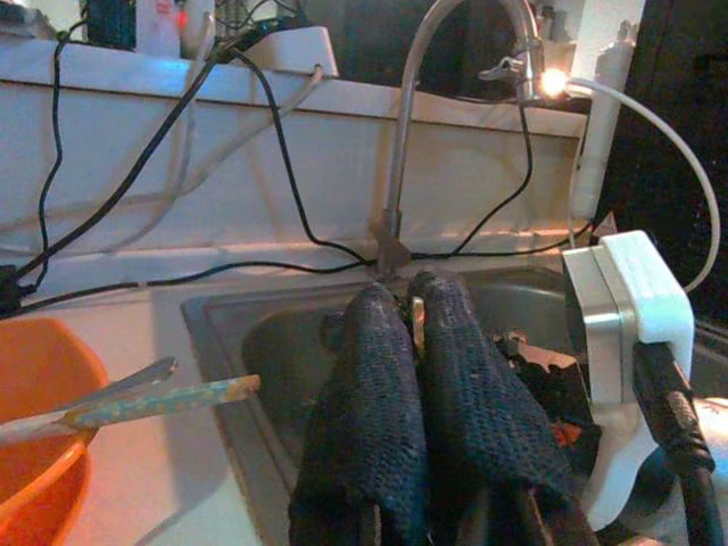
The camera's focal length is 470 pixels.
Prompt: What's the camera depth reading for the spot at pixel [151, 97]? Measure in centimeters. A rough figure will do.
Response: 44 centimetres or so.

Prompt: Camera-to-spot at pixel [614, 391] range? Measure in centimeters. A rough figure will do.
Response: Roughly 13 centimetres from the viewpoint.

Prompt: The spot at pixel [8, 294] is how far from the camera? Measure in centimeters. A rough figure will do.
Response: 41 centimetres from the camera.

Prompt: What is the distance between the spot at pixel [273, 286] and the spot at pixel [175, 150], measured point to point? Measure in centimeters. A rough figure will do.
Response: Approximately 18 centimetres.

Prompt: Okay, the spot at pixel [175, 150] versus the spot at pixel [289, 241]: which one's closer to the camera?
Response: the spot at pixel [175, 150]

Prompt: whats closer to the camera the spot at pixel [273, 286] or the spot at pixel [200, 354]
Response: It looks like the spot at pixel [200, 354] is nearer.

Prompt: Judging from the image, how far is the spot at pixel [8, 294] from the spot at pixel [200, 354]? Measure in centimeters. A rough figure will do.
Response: ~19 centimetres

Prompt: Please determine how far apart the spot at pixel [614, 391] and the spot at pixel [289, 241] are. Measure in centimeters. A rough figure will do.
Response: Somewhere around 47 centimetres.

